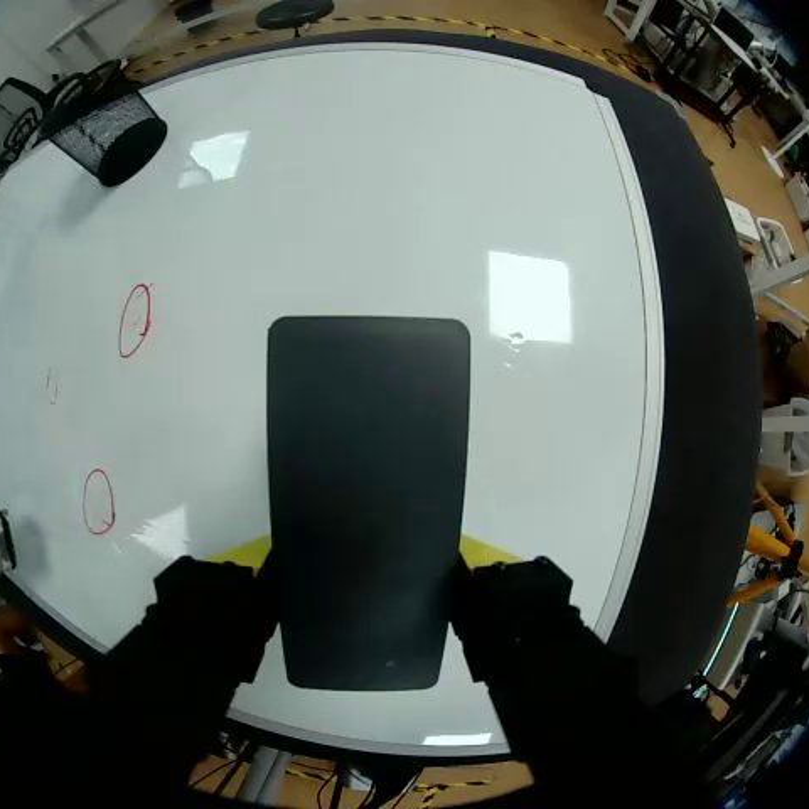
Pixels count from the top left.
will need to grip the eraser, how wide is it
I need it in inches. A rough figure will do.
=> 2
Camera-to-eraser range? I need it in inches. A rough figure will do.
=> 3
